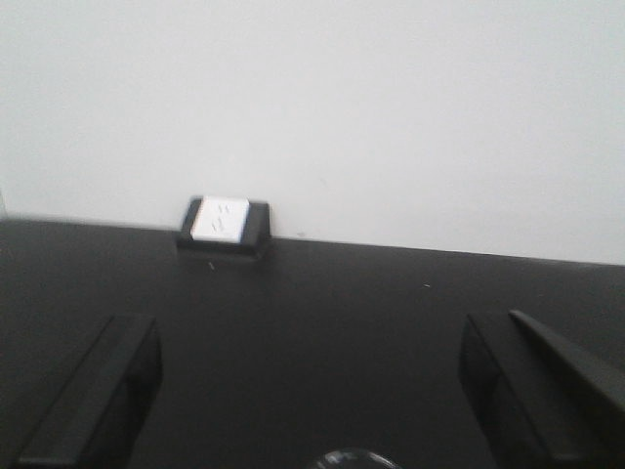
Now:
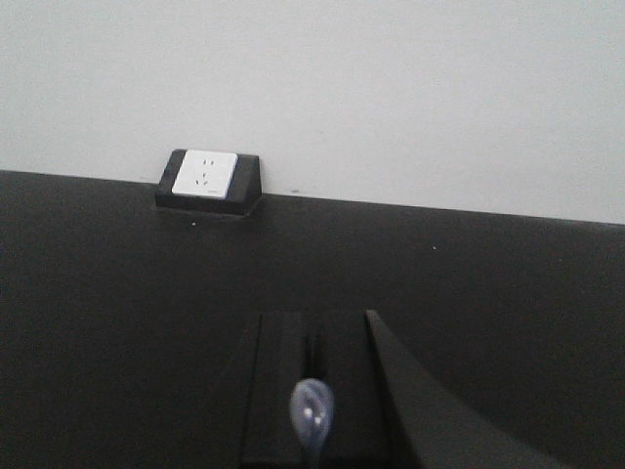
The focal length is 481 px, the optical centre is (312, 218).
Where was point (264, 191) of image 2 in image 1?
[273, 234]
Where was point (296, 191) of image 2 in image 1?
[302, 235]
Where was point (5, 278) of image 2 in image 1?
[49, 316]
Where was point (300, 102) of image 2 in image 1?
[305, 157]
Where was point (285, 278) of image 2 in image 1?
[295, 313]
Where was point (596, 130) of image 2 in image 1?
[563, 180]
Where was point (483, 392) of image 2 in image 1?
[468, 407]
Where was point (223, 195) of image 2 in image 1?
[237, 240]
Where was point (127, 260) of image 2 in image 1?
[155, 299]
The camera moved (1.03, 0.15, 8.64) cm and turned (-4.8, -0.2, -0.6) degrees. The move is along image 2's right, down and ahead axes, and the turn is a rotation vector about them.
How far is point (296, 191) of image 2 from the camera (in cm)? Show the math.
Match in image 1: (302, 235)
Lens distortion: small
With the camera's turn undone = (302, 235) rotated by (4.8, 0.2, 0.6) degrees = (304, 195)
Disparity in x = 304 − 296 = 8 px, too small to triangulate
Depth ≈ 77.5 cm
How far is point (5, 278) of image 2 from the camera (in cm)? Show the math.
Match in image 1: (49, 316)
Lens distortion: small
With the camera's turn undone = (49, 316) rotated by (4.8, 0.2, 0.6) degrees = (54, 272)
Disparity in x = 54 − 5 = 49 px
Pixels from centre = 54 − 312 = -258 px
Depth = (focal length × move right − pixels from centre × move ahead) ÷ disparity = (481 × 1.03 − (-258) × 8.64) ÷ 49 = (495.43 − (-2229.12)) ÷ 49 = 2724.55 ÷ 49 = 55.6 cm
